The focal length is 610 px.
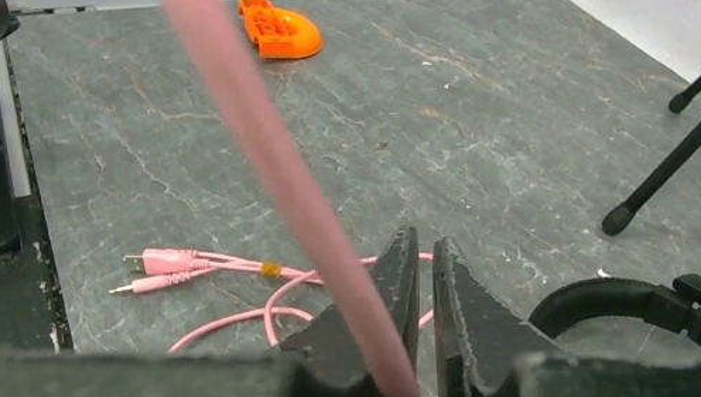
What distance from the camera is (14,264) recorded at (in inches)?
16.16

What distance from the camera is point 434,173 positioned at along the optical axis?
52.1 centimetres

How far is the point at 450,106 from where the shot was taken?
60.3 centimetres

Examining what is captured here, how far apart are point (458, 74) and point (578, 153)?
6.37 inches

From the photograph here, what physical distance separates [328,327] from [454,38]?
2.195ft

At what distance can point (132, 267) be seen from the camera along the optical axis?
41.7 centimetres

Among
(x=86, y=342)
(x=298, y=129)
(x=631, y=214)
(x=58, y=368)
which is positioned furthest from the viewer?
(x=298, y=129)

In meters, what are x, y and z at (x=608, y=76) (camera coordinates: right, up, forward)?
(0.310, 0.146, 0.693)

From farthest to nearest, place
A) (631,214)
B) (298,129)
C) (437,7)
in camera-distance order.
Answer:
(437,7) → (298,129) → (631,214)

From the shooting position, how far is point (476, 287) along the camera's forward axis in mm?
107

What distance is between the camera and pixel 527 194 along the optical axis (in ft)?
1.687

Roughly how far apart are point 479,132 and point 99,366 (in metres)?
0.561

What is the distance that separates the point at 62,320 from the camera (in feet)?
1.276

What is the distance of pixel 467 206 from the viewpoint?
0.494 metres

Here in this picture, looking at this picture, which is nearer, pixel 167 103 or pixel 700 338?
pixel 700 338

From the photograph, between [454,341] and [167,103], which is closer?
[454,341]

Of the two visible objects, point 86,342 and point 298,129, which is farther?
point 298,129

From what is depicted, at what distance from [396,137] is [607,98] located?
27.1 cm

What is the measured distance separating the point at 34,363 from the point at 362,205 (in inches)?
17.57

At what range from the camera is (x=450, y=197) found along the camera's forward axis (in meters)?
0.500

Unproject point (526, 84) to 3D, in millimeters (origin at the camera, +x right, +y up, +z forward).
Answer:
(197, 128, 657)

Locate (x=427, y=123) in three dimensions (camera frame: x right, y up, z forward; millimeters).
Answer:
(75, 72, 576)

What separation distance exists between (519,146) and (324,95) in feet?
0.633
